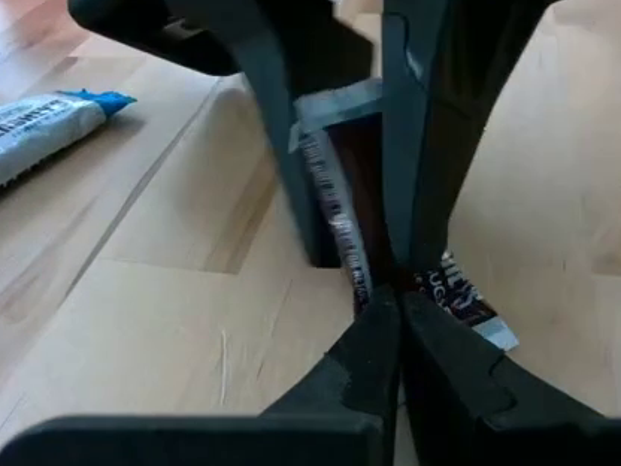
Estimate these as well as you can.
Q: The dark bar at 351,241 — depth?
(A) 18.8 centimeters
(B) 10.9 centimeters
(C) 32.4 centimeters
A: (B) 10.9 centimeters
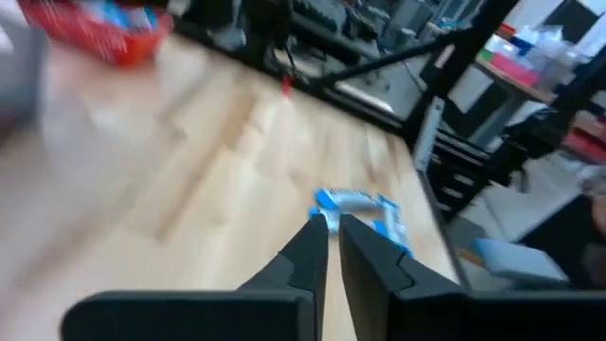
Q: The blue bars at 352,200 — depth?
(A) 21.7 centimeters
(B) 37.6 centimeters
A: (B) 37.6 centimeters
